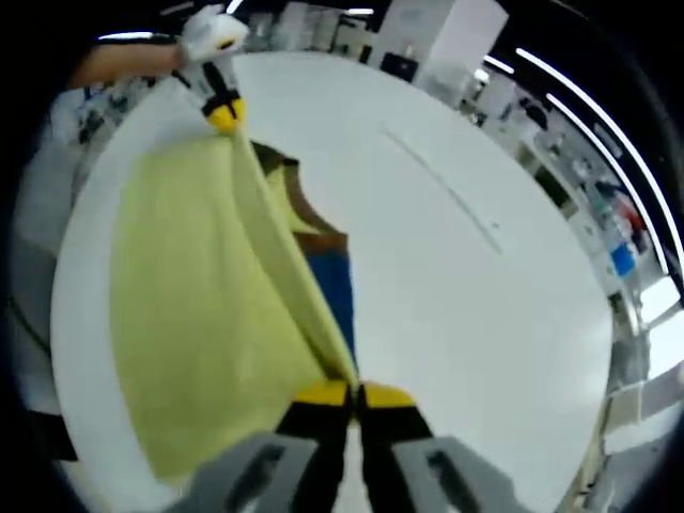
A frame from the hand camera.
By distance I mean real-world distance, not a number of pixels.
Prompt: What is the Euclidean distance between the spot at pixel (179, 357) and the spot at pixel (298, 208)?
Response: 0.156 m

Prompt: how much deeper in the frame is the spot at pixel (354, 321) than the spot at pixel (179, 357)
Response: 0.057 m

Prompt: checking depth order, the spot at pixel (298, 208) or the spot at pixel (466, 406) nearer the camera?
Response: the spot at pixel (466, 406)

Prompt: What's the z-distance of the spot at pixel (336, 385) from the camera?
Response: 0.102 m

